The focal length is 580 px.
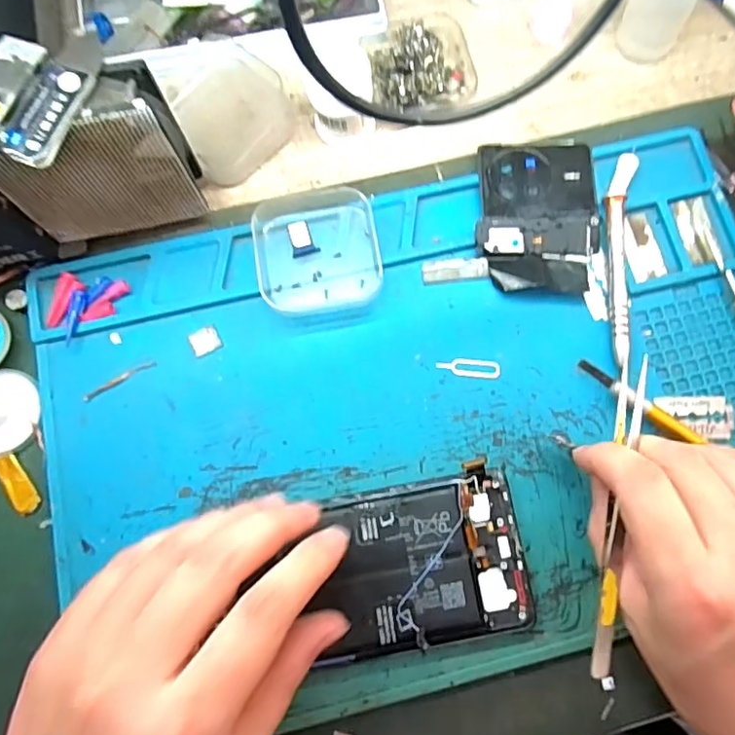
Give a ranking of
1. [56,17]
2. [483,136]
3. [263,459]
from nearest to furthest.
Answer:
1. [263,459]
2. [483,136]
3. [56,17]

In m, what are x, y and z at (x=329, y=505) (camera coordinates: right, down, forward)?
(-0.016, 0.067, 0.282)

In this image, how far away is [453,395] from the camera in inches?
11.67

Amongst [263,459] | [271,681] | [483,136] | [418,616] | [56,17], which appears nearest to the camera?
[271,681]

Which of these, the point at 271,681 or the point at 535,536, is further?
the point at 535,536

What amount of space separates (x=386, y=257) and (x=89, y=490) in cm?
18.9

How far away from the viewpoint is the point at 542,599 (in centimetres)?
26.7

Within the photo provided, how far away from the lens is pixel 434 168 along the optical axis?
0.333 meters

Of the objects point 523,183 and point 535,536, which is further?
point 523,183

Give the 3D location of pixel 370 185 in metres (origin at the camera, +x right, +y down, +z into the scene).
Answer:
(0.004, -0.102, 0.333)

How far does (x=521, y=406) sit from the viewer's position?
292 mm

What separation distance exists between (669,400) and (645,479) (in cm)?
9.4

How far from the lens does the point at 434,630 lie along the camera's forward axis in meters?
0.261

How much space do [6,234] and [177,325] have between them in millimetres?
86

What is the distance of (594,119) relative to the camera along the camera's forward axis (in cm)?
33.4

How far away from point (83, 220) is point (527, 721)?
0.319 m

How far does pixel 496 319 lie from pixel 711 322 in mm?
115

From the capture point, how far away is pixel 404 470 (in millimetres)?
290

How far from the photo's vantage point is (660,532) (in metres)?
0.201

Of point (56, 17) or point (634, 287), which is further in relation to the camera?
point (56, 17)

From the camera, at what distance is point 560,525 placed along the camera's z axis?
0.275 metres

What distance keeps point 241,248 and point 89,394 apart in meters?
0.107

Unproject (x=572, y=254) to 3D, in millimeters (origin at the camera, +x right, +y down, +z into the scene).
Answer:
(113, -61, 309)
